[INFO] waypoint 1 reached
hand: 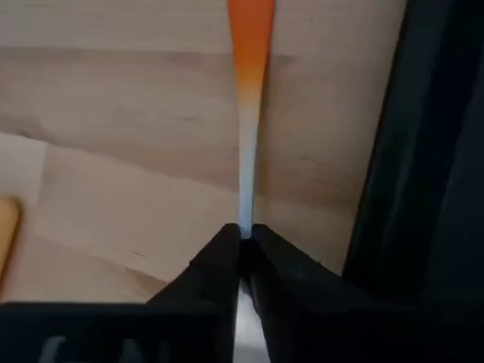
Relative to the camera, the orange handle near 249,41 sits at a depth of twelve centimetres.
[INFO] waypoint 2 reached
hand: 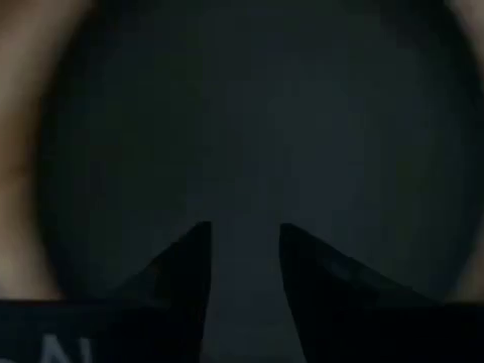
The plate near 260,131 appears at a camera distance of nineteen centimetres.
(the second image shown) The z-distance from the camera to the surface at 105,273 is eighteen centimetres.
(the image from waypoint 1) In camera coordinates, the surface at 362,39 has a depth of eleven centimetres.
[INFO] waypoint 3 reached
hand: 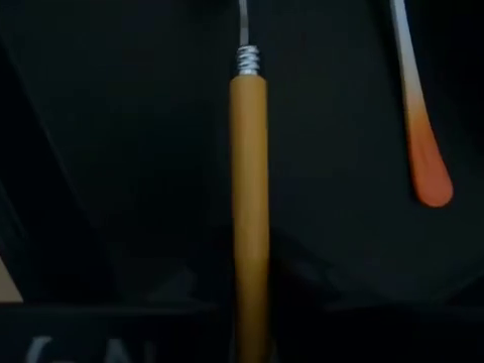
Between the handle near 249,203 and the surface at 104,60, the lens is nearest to the handle near 249,203.
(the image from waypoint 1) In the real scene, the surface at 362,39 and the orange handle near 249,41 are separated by four centimetres, point to point.
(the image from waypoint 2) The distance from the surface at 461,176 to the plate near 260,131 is fourteen centimetres.
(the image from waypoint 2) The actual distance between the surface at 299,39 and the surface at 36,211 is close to seventeen centimetres.
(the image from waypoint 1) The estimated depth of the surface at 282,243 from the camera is nine centimetres.
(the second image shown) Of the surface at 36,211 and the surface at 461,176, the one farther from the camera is the surface at 461,176.
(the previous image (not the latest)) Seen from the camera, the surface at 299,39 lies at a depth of eighteen centimetres.
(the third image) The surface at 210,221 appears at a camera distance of fourteen centimetres.
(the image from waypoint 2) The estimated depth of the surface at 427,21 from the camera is twenty centimetres.
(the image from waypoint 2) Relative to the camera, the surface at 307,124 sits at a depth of nineteen centimetres.
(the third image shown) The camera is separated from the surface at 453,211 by eighteen centimetres.
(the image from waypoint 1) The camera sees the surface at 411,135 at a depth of eight centimetres.
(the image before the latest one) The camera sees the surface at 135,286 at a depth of six centimetres.
